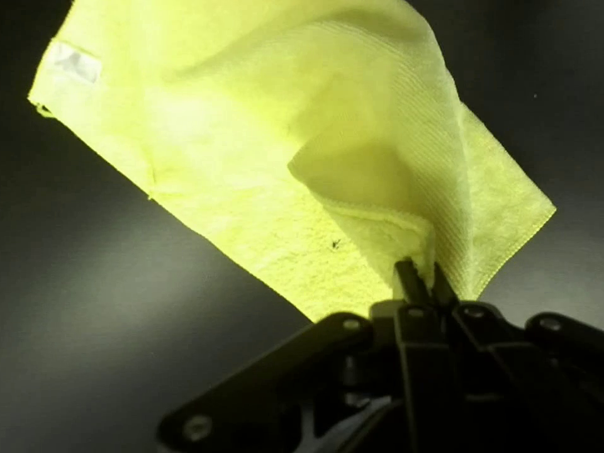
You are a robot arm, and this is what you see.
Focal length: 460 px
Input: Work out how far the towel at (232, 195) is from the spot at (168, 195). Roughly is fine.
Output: Estimated: 48 millimetres.
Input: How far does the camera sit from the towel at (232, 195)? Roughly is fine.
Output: I'd say 322 millimetres.
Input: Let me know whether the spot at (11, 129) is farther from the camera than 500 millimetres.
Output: Nope
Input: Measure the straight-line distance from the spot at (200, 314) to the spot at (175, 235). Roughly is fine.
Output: Just about 67 millimetres.
